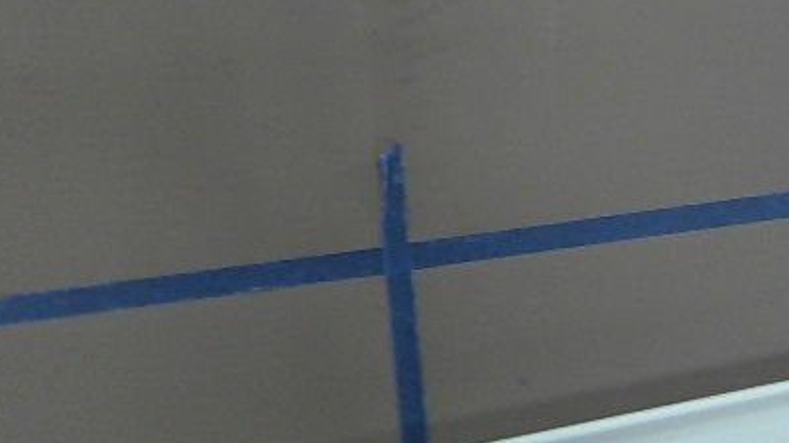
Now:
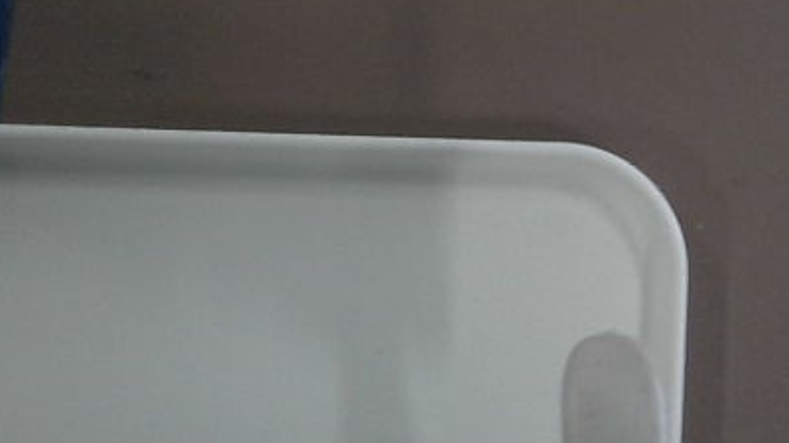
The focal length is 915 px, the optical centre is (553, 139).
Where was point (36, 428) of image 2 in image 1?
out of view
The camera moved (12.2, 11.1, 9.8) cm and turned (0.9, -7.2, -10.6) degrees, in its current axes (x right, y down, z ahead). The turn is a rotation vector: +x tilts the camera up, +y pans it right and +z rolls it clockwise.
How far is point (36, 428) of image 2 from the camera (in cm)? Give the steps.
In image 1: out of view, so can't triangulate
Estimated depth ≈ 23.0 cm
